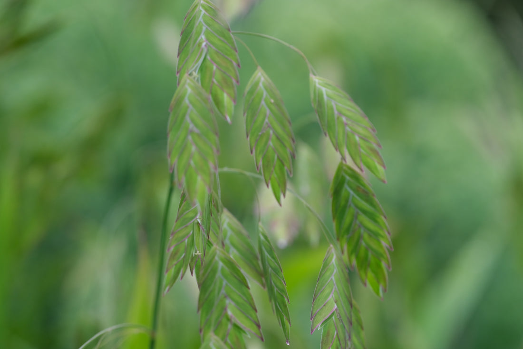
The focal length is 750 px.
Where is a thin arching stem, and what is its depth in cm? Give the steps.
Position in the image: (297, 196)
Edge pixels: (222, 167), (338, 244)
Size in the image = √((338 - 222)² + (244 - 167)²) = 139 px
True size ≈ 3.1 cm
Depth = focal length × true size / size in the image = 750 × 3.1 / 139 = 16.7 cm
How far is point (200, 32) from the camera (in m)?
0.146
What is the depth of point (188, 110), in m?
0.137
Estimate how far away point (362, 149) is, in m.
0.156
